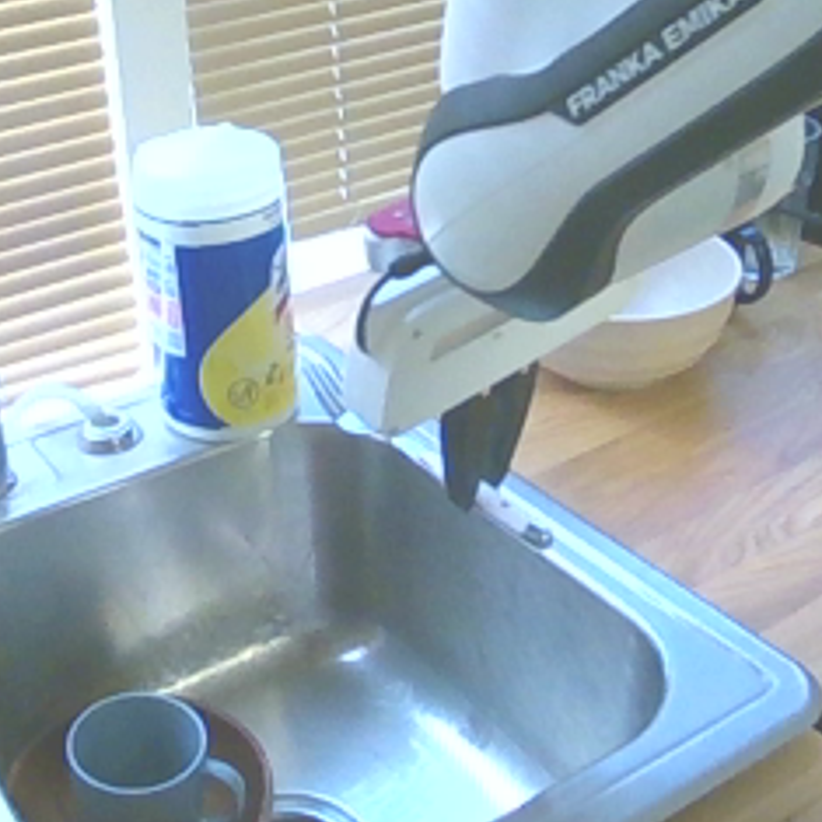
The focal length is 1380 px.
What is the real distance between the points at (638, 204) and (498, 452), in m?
0.326
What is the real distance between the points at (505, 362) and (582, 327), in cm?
6.2
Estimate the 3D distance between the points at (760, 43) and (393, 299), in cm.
27.1
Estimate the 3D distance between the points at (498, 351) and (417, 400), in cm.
5.8
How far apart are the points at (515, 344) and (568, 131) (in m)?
0.255
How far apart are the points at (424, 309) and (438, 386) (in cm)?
5.4
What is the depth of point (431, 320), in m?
0.680
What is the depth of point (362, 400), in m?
0.692
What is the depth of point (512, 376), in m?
0.764
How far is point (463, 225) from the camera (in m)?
0.541
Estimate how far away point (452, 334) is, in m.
0.702
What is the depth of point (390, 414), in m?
0.692
